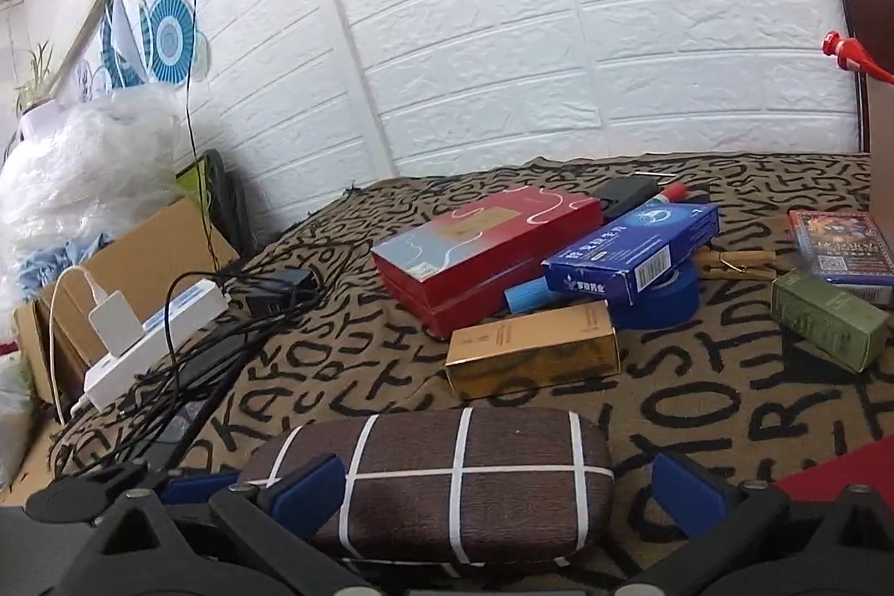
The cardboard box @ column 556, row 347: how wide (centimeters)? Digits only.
3.5

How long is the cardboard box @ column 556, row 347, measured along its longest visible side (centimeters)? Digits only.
7.7

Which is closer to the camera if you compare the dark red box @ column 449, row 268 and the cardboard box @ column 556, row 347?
cardboard box

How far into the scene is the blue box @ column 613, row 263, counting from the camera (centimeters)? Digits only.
21.8

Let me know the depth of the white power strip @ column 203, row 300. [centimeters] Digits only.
40.7

